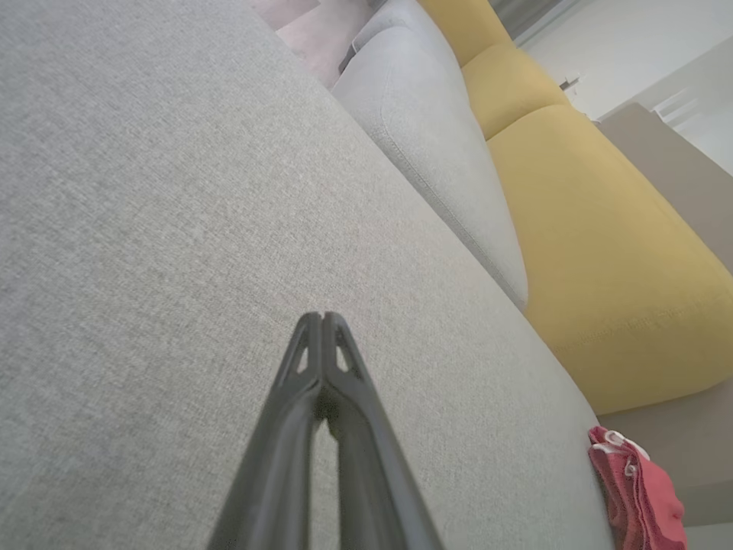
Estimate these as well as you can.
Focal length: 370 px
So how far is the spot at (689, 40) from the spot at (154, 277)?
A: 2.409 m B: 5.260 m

A

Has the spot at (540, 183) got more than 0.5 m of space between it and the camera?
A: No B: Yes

B

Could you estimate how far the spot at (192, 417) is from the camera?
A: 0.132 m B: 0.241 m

A

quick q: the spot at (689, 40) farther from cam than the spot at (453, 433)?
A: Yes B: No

A

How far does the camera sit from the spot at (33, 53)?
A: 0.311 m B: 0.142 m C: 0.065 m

B

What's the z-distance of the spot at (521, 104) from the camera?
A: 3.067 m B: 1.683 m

B

